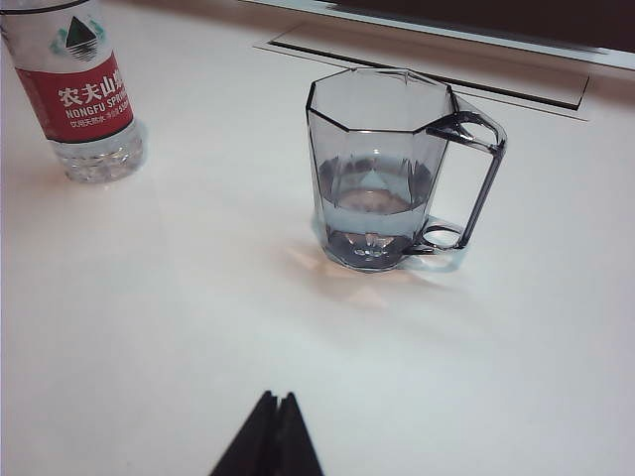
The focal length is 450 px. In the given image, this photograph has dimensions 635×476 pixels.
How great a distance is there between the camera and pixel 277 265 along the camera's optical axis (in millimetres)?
289

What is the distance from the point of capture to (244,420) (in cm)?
21.4

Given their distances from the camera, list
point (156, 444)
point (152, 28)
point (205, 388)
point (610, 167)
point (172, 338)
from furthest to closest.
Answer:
point (152, 28) > point (610, 167) > point (172, 338) > point (205, 388) > point (156, 444)

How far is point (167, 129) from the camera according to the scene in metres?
0.421

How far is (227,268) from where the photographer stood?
0.287 metres

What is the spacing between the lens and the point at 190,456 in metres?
0.201

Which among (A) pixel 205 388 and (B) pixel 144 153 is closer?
(A) pixel 205 388

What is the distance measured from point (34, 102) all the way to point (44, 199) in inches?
2.78

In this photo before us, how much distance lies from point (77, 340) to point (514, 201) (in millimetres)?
303

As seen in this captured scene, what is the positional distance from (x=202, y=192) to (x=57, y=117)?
110 mm

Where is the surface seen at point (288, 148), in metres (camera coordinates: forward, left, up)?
(0.395, 0.031, 0.077)

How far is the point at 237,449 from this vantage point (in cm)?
8.0

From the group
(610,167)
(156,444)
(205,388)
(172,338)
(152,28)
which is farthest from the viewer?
(152,28)

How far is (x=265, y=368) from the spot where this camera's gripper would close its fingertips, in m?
0.143

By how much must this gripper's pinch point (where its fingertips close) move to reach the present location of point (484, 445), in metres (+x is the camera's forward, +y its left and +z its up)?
(0.109, -0.082, -0.057)

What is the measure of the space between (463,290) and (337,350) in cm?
8.8

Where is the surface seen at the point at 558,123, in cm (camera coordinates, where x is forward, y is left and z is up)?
(42.6, -22.0, 10.6)

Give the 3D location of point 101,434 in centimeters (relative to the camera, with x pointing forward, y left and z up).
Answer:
(20.9, 10.2, -9.1)

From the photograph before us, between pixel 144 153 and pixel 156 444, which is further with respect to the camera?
pixel 144 153

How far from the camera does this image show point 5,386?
227 mm

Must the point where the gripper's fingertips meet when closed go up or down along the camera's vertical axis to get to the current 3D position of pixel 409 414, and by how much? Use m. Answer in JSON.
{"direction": "down", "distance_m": 0.047}

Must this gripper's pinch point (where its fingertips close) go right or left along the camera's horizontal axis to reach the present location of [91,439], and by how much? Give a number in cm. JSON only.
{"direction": "left", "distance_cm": 9.7}

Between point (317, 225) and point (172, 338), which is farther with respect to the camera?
point (317, 225)

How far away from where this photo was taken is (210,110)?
44.8 cm

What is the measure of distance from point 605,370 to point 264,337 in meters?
0.179

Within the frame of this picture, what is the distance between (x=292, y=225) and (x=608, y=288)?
0.203m

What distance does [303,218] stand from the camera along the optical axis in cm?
32.4
